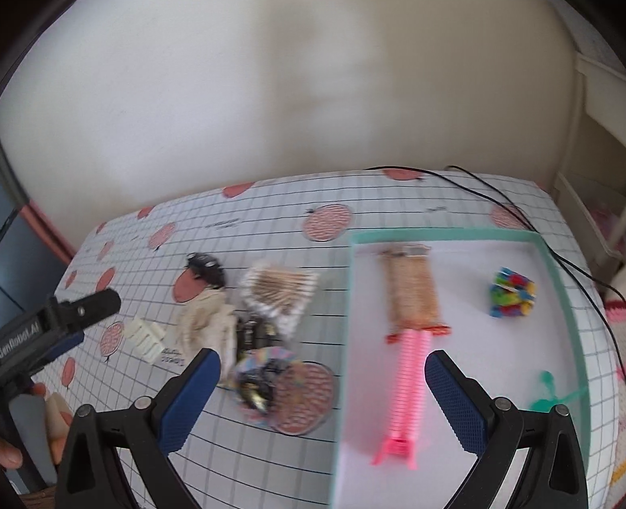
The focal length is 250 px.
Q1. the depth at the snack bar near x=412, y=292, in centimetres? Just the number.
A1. 19.6

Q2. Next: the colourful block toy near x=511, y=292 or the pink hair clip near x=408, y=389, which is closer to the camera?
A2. pink hair clip

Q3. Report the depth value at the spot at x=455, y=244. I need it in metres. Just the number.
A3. 0.234

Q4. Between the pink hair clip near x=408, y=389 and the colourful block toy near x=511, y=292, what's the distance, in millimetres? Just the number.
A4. 128

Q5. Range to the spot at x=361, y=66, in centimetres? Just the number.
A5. 30.1

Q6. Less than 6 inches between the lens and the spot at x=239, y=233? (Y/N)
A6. N

